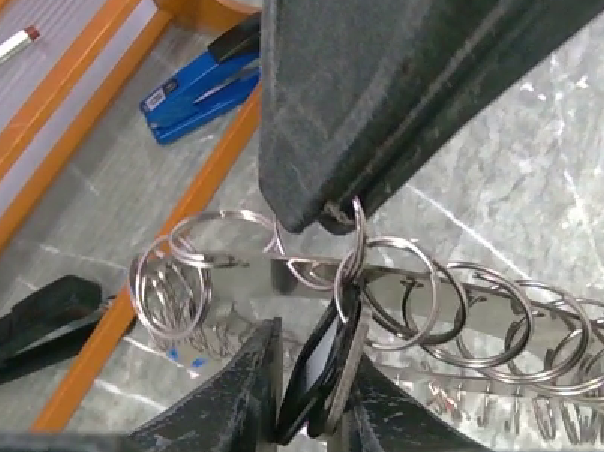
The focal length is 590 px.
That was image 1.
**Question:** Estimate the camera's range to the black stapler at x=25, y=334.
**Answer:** approximately 0.44 m

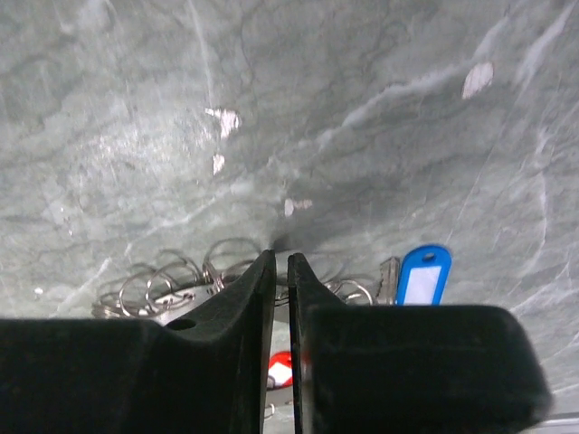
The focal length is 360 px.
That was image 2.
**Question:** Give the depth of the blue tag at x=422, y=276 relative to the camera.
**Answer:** approximately 0.17 m

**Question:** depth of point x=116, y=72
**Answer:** approximately 0.10 m

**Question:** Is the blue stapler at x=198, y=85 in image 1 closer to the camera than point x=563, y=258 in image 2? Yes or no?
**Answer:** no

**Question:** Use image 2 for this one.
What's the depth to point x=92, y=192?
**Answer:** approximately 0.13 m

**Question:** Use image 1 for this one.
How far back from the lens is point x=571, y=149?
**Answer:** approximately 0.45 m

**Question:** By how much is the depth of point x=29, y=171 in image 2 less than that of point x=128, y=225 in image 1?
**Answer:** 0.41 m

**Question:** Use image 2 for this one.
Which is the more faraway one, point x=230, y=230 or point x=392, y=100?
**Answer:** point x=230, y=230

